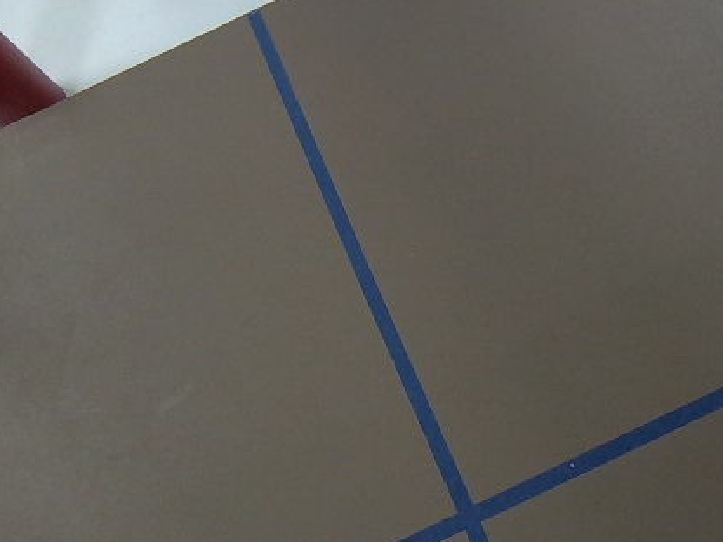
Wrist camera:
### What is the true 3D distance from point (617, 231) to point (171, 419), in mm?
Approx. 301 millimeters

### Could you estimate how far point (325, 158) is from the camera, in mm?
Approx. 554 millimeters

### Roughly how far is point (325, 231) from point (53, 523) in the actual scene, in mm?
Approx. 244 millimeters

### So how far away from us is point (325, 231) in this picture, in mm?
Approx. 535 millimeters

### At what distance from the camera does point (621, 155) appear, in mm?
Approx. 504 millimeters

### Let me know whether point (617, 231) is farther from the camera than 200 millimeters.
Yes

